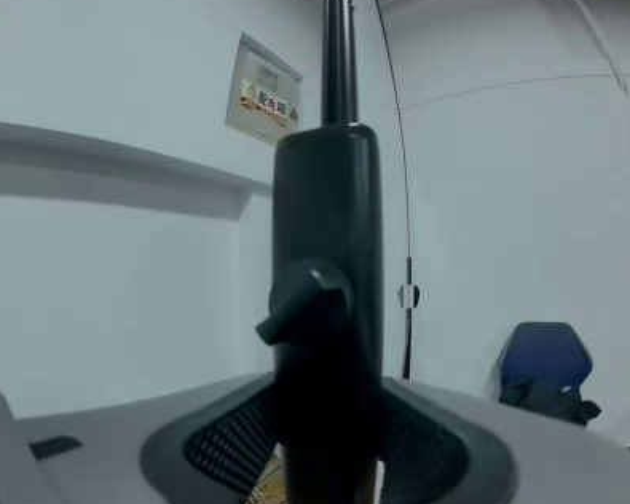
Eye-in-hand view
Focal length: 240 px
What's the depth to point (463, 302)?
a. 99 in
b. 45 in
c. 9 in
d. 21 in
b. 45 in

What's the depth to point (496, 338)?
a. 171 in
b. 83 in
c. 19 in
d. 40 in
d. 40 in

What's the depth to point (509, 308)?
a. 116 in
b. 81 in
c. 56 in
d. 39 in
d. 39 in

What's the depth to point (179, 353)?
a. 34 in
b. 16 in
a. 34 in

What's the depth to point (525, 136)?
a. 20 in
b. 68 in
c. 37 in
c. 37 in

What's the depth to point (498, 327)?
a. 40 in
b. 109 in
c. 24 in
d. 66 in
a. 40 in

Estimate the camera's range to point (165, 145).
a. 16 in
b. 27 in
b. 27 in

